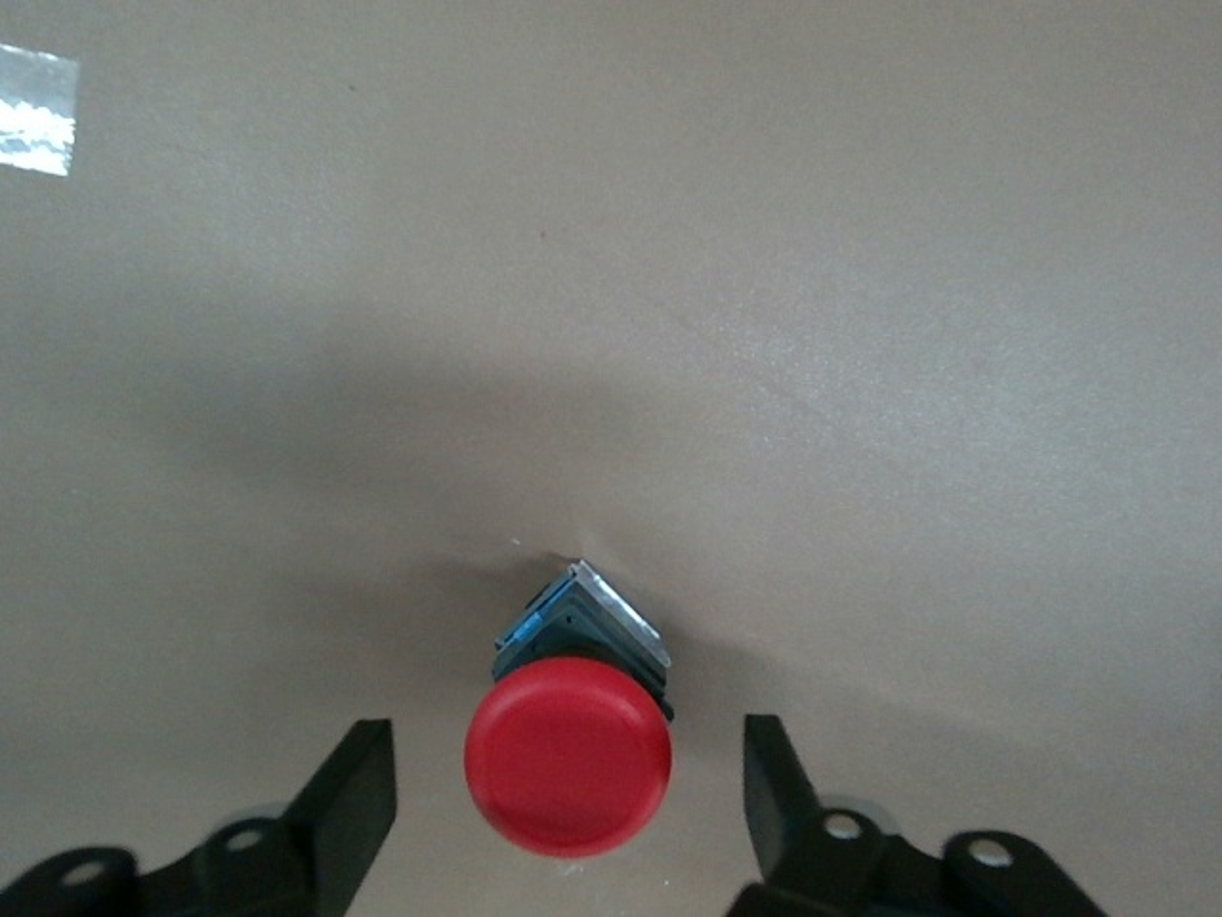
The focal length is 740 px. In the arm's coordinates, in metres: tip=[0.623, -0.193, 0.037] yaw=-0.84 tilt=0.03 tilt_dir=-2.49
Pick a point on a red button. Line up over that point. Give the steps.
Red button: at (571, 767)
Where the gripper would land: (570, 746)
Gap right in the image ≈ 0.002 m
Gap up in the image ≈ 0.010 m (measured parallel to the ground, though from here the point appears below the landing spot)
Image right, in the arm's axes = (cos(yaw), sin(yaw)) = (cos(-0.84), sin(-0.84)) = (0.667, -0.745)
Image up, in the arm's axes = (-sin(yaw), cos(yaw)) = (0.745, 0.667)
Move = gap right * image right + gap up * image up = 0.002 * (0.667, -0.745) + 0.010 * (0.745, 0.667) = (0.009, 0.005) m
Target = tip + move = (0.623, -0.193) + (0.009, 0.005) = (0.632, -0.188) m
Distance to move = sqrt(0.009^2 + 0.005^2) = 0.010 m
Lined up before moving (within 0.02 m)? 0.010 < 0.02, so yes
